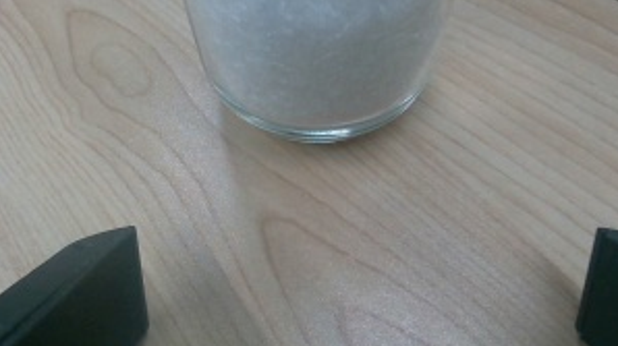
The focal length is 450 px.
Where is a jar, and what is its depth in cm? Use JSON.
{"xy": [316, 34], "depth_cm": 7.2}
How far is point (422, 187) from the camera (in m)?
0.101
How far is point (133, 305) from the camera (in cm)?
7.8
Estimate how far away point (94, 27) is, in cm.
12.5
